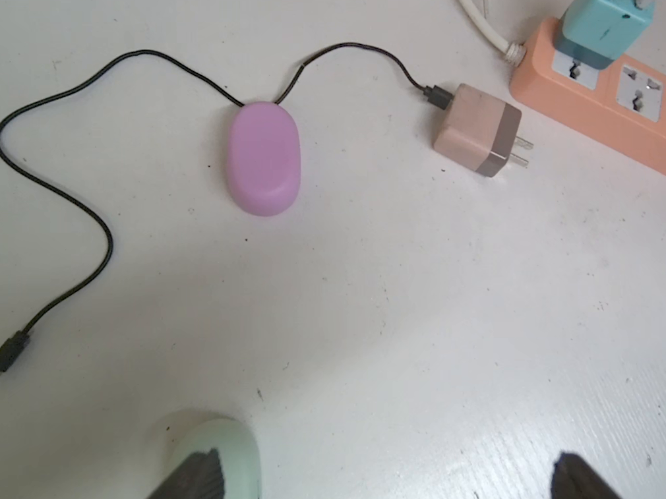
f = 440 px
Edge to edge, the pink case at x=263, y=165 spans 3.9cm.
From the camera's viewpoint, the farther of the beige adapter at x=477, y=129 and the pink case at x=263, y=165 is the beige adapter.
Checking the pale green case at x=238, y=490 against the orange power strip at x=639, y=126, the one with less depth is the pale green case.
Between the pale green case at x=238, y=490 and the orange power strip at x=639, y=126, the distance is 31.5cm.
